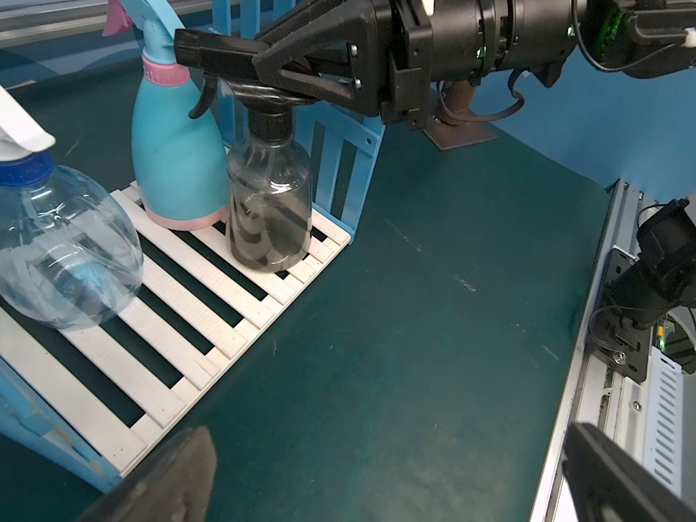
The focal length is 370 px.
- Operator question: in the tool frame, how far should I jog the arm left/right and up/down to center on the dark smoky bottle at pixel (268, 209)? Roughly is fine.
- Left: 10 cm and down: 4 cm
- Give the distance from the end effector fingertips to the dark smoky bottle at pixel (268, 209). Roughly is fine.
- 23 cm
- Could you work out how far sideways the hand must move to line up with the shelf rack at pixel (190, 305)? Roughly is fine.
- Left: 17 cm
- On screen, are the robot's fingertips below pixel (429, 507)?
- No
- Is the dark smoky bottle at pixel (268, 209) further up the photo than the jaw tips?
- Yes
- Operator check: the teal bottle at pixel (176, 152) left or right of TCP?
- Left
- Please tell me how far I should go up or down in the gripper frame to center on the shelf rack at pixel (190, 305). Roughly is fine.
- Down: 12 cm
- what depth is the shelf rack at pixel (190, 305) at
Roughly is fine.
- 31 cm
